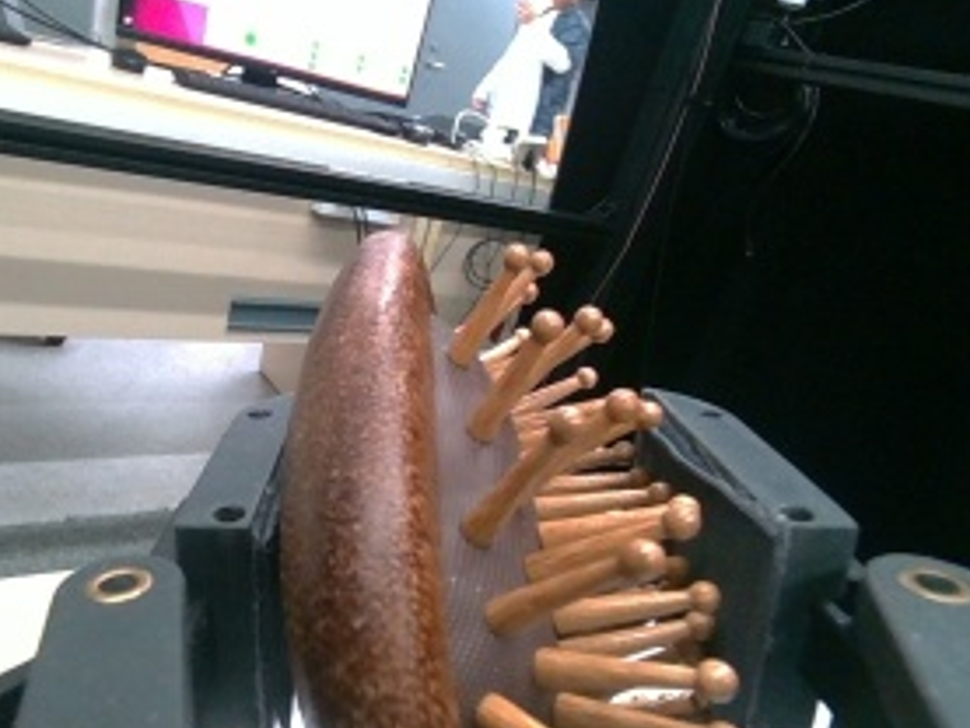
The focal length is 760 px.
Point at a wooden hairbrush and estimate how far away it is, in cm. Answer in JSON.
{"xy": [502, 617], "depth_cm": 8.5}
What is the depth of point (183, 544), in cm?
7.8
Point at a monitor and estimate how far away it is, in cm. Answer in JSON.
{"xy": [327, 36], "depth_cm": 152.1}
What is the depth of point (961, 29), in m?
1.011
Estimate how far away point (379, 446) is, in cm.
7.4
